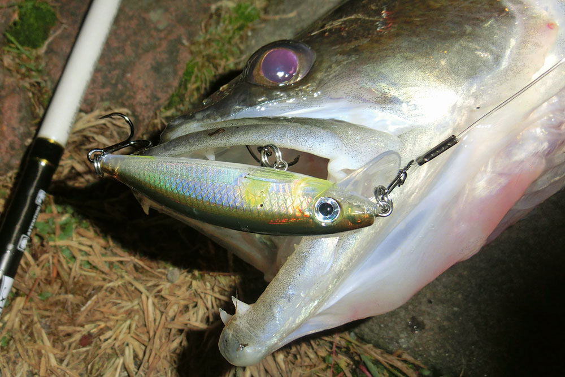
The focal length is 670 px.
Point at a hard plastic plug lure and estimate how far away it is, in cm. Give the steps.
Position in the image: (237, 192)
Endpoints: (90, 160), (379, 215)
Size in pixels = √((379 − 90)² + (215 − 160)²) = 294 px
True size ≈ 8.9 cm
Depth = focal length × true size ÷ size in pixels = 670 × 8.9 ÷ 294 = 20.3 cm
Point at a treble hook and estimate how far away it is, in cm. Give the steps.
Position in the image: (117, 146)
Endpoints: (90, 161), (134, 130)
Size in pixels = √((134 − 90)² + (161 − 130)²) = 54 px
True size ≈ 2.0 cm
Depth = focal length × true size ÷ size in pixels = 670 × 2.0 ÷ 54 = 24.8 cm
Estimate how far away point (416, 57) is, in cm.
23.6
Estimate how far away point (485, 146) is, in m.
0.242
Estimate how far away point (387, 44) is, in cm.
24.1
